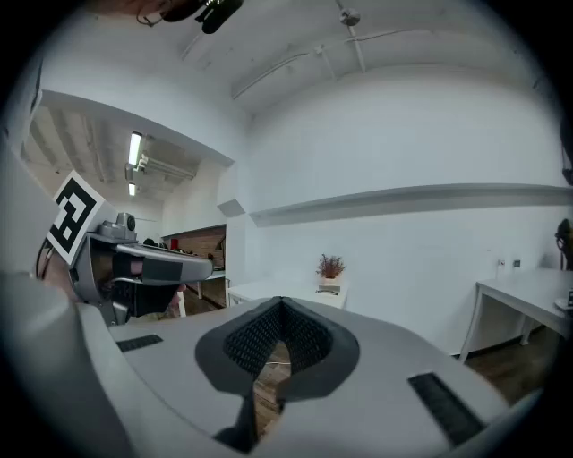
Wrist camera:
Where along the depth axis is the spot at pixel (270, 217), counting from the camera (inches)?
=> 60.9 in
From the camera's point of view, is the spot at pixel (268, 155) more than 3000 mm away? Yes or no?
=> no
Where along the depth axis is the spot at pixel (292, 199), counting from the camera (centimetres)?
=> 123.1 cm
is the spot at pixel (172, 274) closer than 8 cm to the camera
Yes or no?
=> no
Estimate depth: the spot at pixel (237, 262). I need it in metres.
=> 1.500 m
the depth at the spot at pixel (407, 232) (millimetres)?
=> 828 mm
